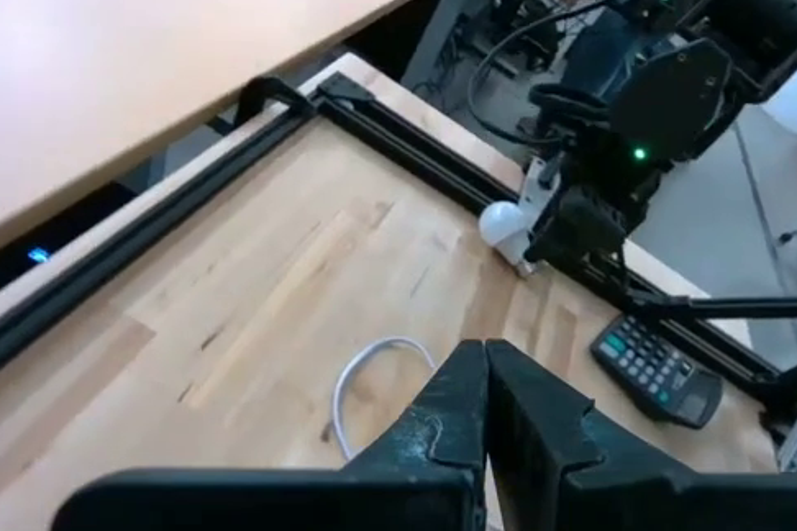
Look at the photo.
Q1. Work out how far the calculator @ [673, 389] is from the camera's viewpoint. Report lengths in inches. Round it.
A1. 24 inches

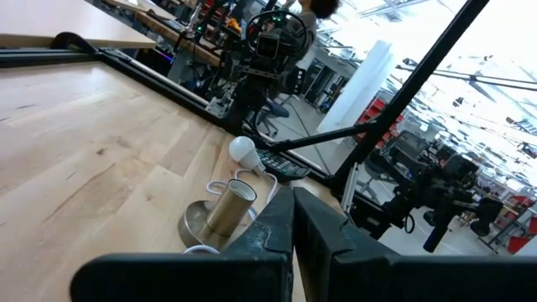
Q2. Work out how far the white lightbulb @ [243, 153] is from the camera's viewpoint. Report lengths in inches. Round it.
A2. 24 inches

